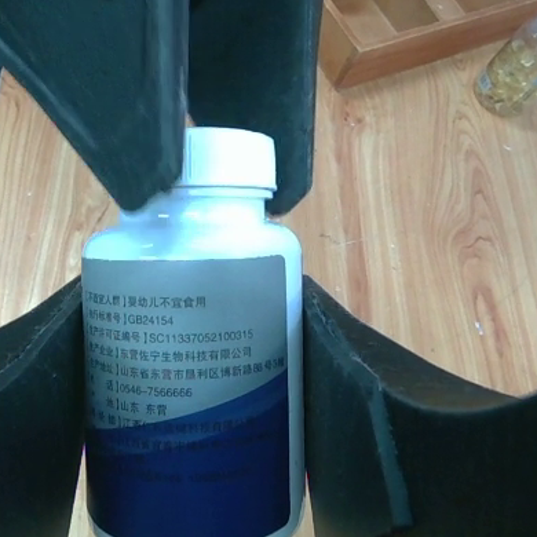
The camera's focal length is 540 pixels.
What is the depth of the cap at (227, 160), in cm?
11.0
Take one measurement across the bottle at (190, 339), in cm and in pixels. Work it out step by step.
Actual span ~ 4.5 cm
Endpoints: (86, 341), (301, 338)
Span in the image = sqrt((301 - 86)**2 + (341 - 338)**2) = 215 px
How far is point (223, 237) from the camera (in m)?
0.10
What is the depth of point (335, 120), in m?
0.43
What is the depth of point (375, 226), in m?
0.39
